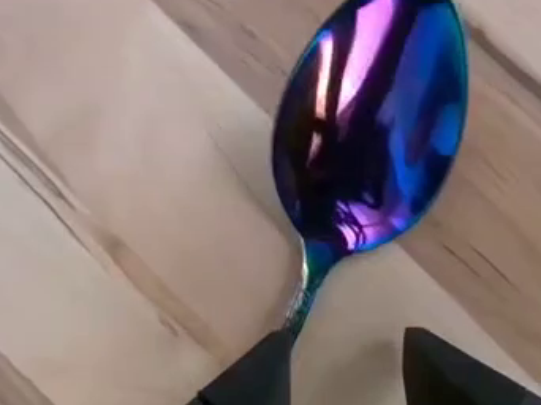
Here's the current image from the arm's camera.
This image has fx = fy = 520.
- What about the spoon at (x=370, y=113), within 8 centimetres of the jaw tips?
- yes
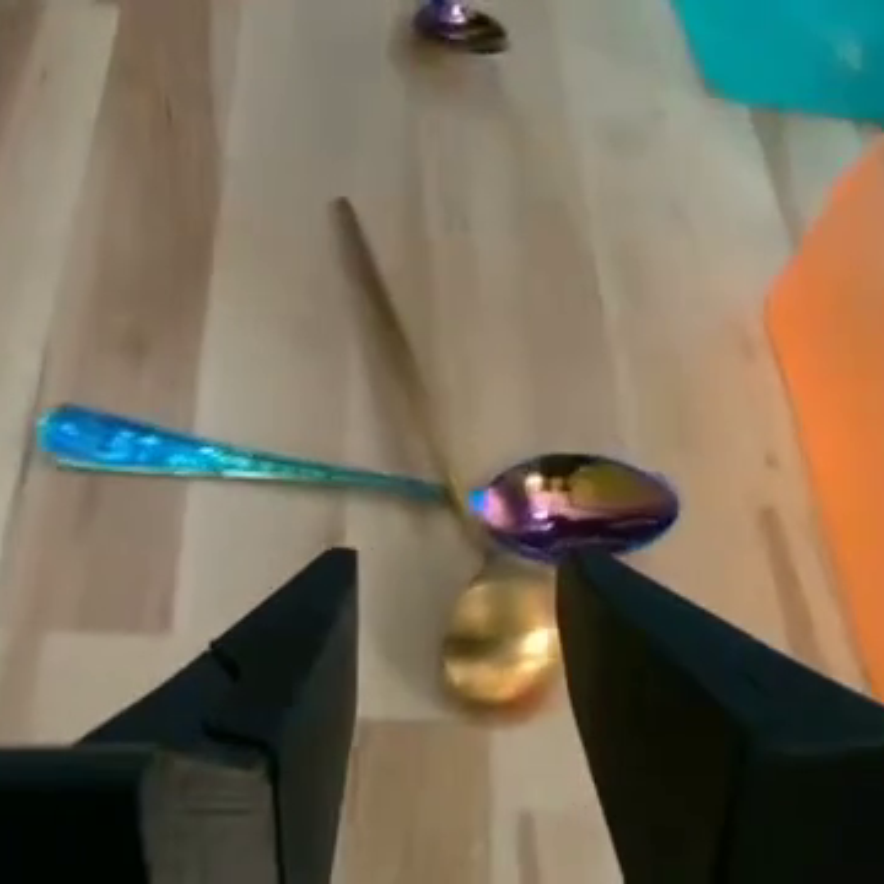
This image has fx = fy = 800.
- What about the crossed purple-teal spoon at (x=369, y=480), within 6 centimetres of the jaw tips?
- no
